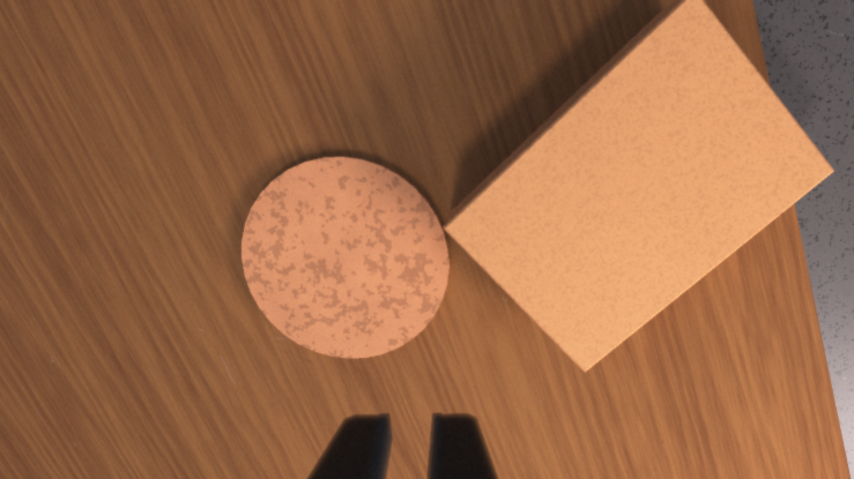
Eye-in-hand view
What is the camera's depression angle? 76°
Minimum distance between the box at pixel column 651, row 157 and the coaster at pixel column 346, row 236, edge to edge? 0.6 cm
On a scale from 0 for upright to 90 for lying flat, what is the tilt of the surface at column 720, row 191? 90°
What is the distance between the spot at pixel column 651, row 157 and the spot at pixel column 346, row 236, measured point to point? 12.9 cm
